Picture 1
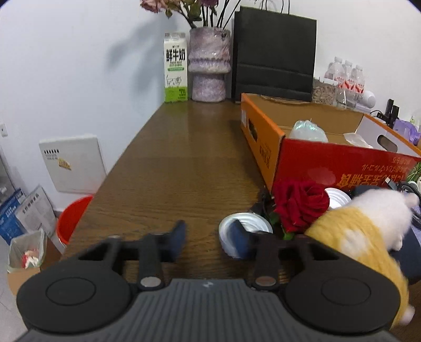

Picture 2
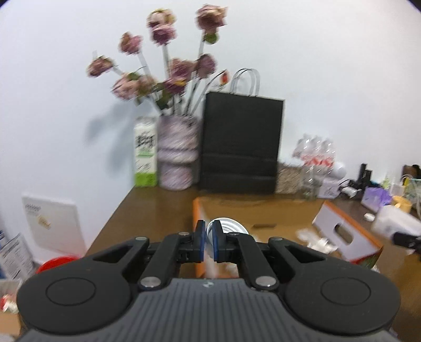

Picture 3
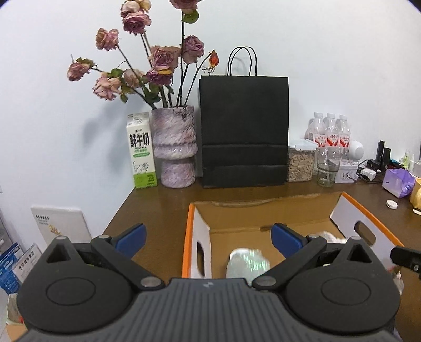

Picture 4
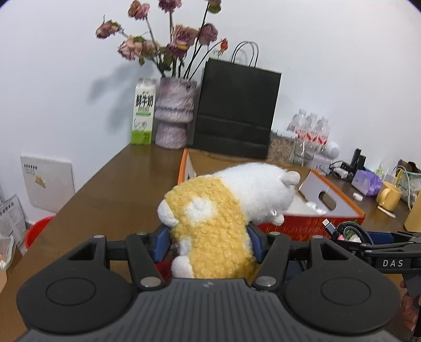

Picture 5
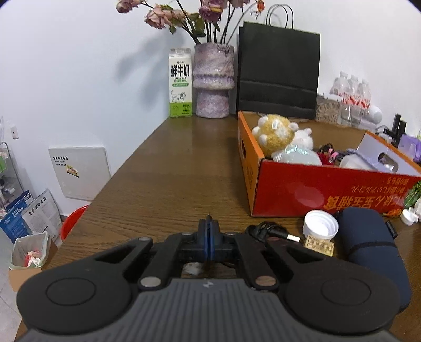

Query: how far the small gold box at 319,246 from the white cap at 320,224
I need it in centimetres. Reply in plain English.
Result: The distance from the small gold box at 319,246 to the white cap at 320,224 is 3.1 cm.
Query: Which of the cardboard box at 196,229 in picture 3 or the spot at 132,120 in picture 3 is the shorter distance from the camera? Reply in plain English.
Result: Of the cardboard box at 196,229 in picture 3 and the spot at 132,120 in picture 3, the lower depth value goes to the cardboard box at 196,229 in picture 3.
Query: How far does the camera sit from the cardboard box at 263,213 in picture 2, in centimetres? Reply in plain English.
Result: The camera sees the cardboard box at 263,213 in picture 2 at a depth of 44.0 cm.
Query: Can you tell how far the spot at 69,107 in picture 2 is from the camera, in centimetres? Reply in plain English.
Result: The camera sees the spot at 69,107 in picture 2 at a depth of 64.6 cm.
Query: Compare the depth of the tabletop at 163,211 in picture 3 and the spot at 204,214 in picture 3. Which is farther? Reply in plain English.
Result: Of the two, the tabletop at 163,211 in picture 3 and the spot at 204,214 in picture 3, the farther is the tabletop at 163,211 in picture 3.
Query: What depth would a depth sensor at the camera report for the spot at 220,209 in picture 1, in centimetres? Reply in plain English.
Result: The distance from the camera to the spot at 220,209 in picture 1 is 20.3 cm.
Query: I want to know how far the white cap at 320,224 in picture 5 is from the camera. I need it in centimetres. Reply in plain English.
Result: The distance between the lens and the white cap at 320,224 in picture 5 is 18.4 cm.
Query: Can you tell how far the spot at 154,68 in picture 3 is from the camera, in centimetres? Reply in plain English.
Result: The depth of the spot at 154,68 in picture 3 is 38.9 cm.
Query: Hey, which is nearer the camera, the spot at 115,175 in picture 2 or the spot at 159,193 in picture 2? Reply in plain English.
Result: Between the spot at 115,175 in picture 2 and the spot at 159,193 in picture 2, the one that comes first in depth is the spot at 159,193 in picture 2.
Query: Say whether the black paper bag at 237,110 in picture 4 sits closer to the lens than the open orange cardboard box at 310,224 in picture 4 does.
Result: no
